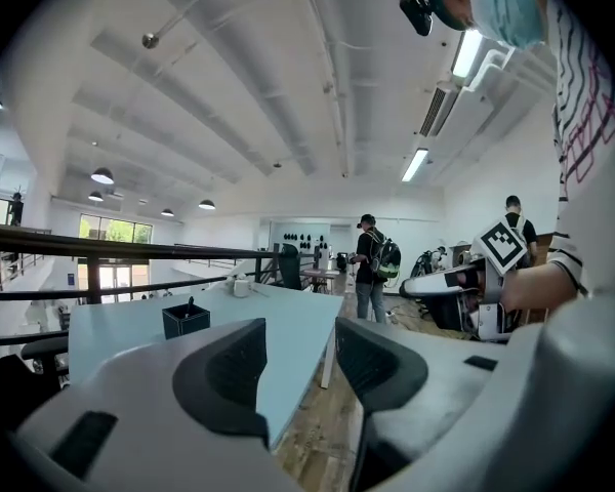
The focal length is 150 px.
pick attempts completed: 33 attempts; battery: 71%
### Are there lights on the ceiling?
Yes, there are lights on the ceiling.

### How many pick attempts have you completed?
I have completed 33 pick attempts.

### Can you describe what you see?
My gripper is in front of a pale blue table with a dark square container on it, in a large white room with a railing and several people, one wearing a backpack.

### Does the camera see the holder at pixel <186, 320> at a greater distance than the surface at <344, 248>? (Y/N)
N

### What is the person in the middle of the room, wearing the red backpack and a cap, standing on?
A wood-look floor, but the backpack is black and green.

